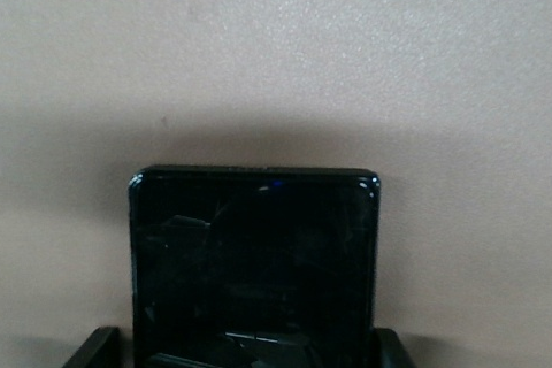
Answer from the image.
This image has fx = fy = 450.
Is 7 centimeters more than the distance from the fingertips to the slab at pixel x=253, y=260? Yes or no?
yes

